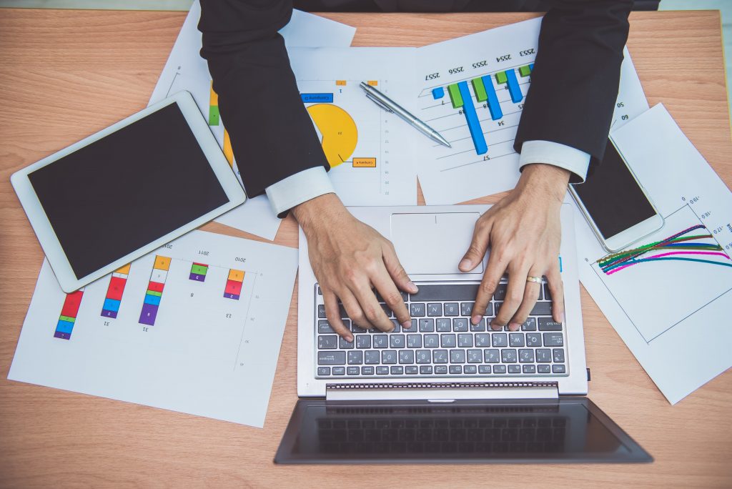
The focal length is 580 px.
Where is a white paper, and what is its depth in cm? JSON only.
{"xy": [181, 332], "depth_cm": 62.6}
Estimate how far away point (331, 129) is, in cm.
67.6
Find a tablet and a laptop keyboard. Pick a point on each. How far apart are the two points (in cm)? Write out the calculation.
Tablet: pixel (126, 190), depth ≈ 64.9 cm
Laptop keyboard: pixel (444, 338), depth ≈ 60.2 cm
Gap in the image plane ≈ 38.6 cm
Depth gap = 64.9 - 60.2 = 4.7 cm
Total distance = √(gap in the image plane² + depth gap²) = √(38.6² + 4.7²) = 38.9 cm
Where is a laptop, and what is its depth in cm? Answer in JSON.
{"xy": [447, 365], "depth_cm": 59.6}
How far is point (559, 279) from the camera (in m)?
0.609
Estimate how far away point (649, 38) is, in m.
0.686
